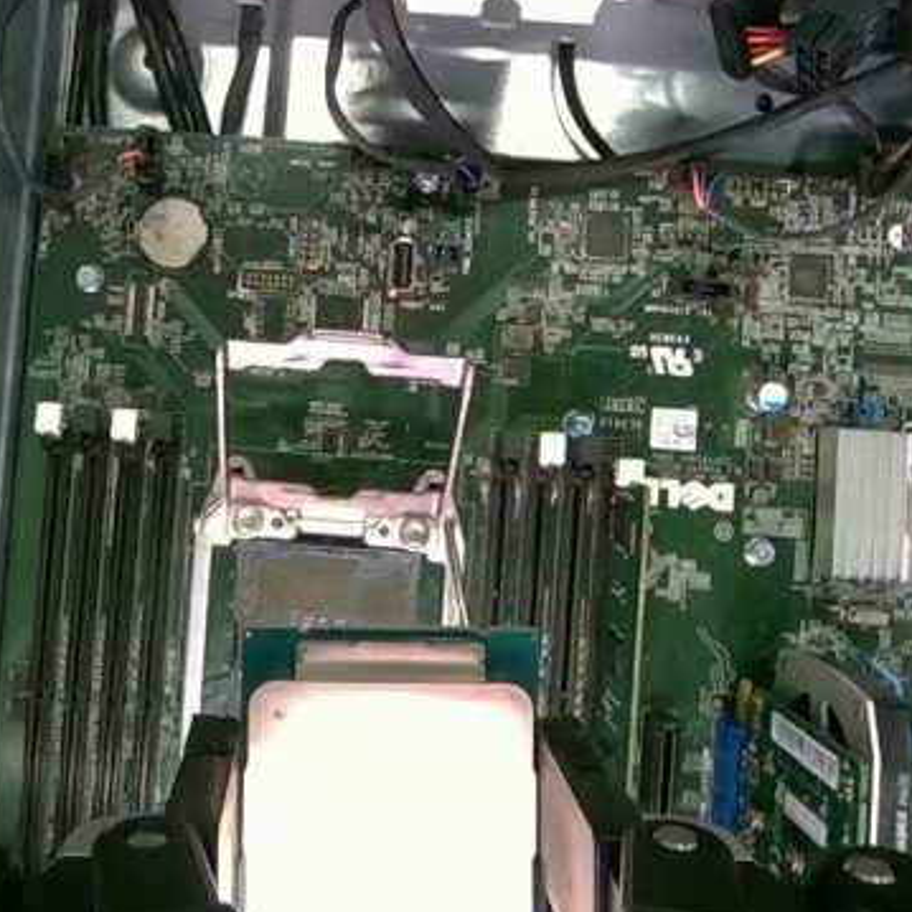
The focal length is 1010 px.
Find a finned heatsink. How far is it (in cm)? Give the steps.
Position in the image: (908, 509)
Edge pixels: (901, 588), (908, 431)
Span in pixels = sqrt((908 - 901)**2 + (588 - 431)**2) = 157 px
True span ~ 4.3 cm
Depth = focal length * true span / span in pixels = 1010 * 4.3 / 157 = 27.7 cm
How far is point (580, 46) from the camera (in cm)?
30.3
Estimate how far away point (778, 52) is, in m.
0.253
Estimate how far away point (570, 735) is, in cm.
13.9
